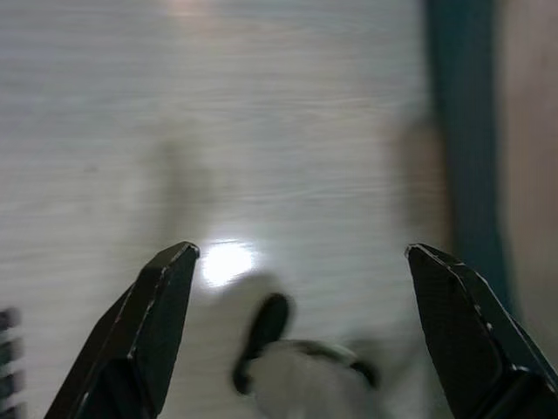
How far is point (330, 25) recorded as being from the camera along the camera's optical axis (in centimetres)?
81.0

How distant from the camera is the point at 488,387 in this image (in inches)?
2.74

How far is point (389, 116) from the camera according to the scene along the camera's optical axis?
2.611ft

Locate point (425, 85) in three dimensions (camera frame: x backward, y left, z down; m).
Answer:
(-0.828, -0.340, -0.284)

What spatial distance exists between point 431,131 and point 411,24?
262 millimetres

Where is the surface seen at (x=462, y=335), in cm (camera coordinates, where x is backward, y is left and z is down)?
(-8.0, -4.1, 2.9)

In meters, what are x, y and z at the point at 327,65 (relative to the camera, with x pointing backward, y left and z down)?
(-0.791, -0.104, -0.315)

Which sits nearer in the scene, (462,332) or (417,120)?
(462,332)

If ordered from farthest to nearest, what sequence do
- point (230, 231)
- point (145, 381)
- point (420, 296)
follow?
point (230, 231)
point (420, 296)
point (145, 381)

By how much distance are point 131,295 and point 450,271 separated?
7.6cm

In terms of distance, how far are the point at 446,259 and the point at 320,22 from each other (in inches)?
33.05

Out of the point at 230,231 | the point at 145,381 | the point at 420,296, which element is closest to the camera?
the point at 145,381

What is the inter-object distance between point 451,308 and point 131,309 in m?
0.074

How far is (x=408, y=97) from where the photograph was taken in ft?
2.655

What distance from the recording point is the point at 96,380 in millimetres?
63

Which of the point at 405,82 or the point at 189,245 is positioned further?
the point at 405,82

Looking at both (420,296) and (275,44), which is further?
(275,44)

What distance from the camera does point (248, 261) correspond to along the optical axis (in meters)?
0.682

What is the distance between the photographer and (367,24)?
82.4 centimetres

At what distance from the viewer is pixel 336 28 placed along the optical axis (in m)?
0.811

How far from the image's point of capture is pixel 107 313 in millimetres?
77
